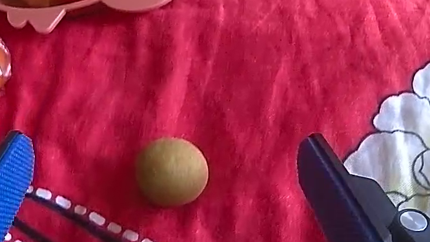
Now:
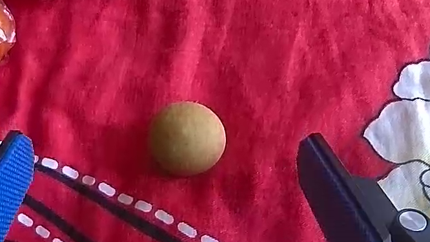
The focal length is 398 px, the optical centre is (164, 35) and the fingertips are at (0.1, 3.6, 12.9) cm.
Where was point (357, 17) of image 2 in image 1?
[339, 51]
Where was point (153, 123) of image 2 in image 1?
[140, 158]
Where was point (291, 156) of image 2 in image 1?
[271, 188]
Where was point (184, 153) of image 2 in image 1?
[168, 186]
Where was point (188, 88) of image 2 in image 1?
[174, 122]
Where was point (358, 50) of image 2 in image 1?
[339, 85]
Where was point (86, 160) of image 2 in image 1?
[78, 190]
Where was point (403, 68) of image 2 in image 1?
[384, 100]
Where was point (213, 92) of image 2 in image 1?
[198, 125]
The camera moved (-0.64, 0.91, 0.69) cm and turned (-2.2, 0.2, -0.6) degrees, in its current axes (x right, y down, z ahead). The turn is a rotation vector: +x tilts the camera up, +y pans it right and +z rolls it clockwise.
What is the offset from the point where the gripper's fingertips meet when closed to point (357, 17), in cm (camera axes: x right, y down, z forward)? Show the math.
Match in image 1: (339, 51)
Lens distortion: too large to triangulate
Depth by eye ≈ 15.4 cm
Right of the camera ≈ 8.2 cm
Down from the camera ≈ -0.7 cm
From the fingertips = (right, down, depth) - fingertips = (8.2, -0.7, 15.4) - (0.1, 3.6, 12.9) = (8.1, -4.3, 2.5) cm
Would closing now pinch that exact spot? no
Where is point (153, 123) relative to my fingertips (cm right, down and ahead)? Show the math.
Match in image 1: (140, 158)
Lens distortion: too large to triangulate
Depth by eye ≈ 14.0 cm
Right of the camera = (x - centre x) × depth / focal length = (153 - 164) × 14.0 / 398 = -0.4 cm
Down from the camera = (y - centre y) × depth / focal length = (123 - 35) × 14.0 / 398 = 3.1 cm
From the fingertips = (right, down, depth) - fingertips = (-0.4, 3.1, 14.0) - (0.1, 3.6, 12.9) = (-0.5, -0.5, 1.1) cm
Would closing now pinch that exact spot? maybe
